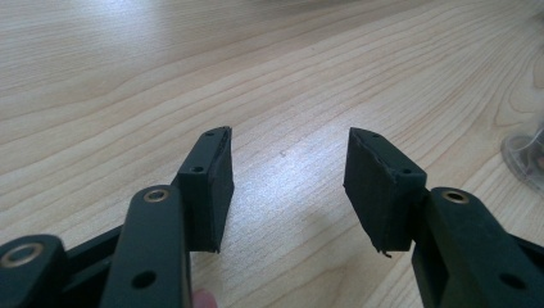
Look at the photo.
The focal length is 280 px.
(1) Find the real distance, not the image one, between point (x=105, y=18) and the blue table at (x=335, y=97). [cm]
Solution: blue table not visible
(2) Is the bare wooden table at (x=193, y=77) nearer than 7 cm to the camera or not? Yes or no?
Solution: no
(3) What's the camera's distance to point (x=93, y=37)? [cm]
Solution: 14.8
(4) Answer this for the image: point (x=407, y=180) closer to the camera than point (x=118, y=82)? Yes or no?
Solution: yes
